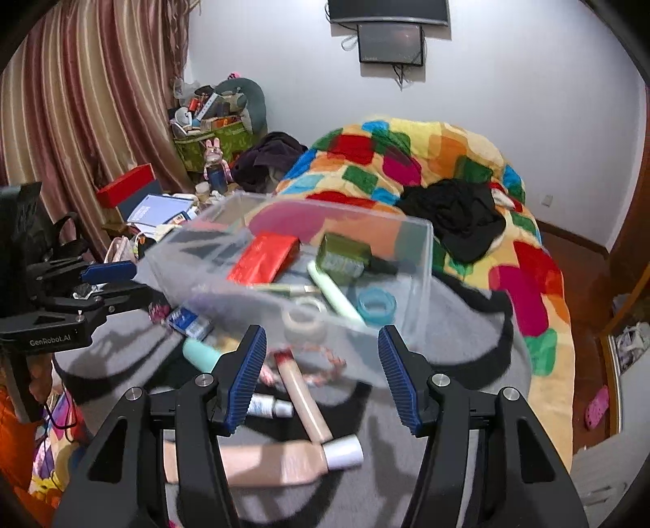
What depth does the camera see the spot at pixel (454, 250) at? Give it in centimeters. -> 51.7
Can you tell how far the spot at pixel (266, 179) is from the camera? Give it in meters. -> 0.999
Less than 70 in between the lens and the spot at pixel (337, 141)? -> yep
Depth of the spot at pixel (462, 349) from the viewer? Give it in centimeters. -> 20.5
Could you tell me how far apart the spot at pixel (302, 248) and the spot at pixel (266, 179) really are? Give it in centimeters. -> 77.9
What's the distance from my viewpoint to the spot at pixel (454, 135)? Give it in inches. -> 26.7
